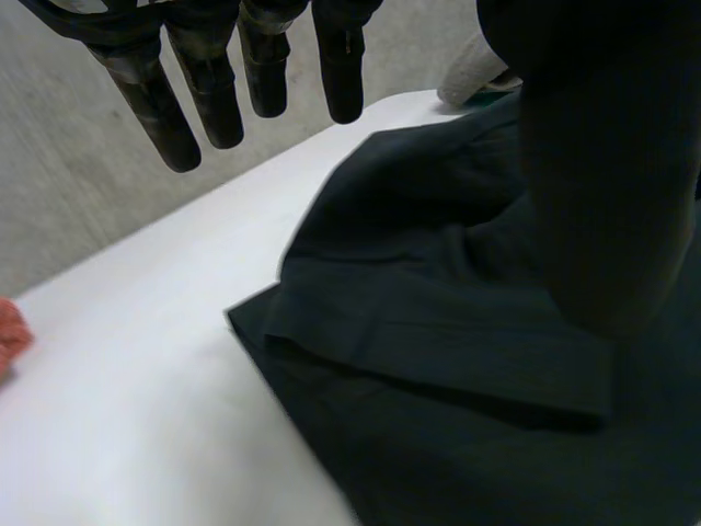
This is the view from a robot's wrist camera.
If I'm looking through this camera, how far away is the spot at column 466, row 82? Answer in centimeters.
61.3 cm, roughly.
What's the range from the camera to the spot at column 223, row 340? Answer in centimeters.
About 31.0 cm from the camera.
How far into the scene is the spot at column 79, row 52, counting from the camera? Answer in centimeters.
Maybe 52.6 cm.
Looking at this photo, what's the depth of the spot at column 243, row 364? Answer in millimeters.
I'd estimate 280 mm.
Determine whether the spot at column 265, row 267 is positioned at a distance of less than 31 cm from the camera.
No.
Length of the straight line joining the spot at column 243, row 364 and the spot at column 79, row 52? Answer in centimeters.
Around 48.9 cm.
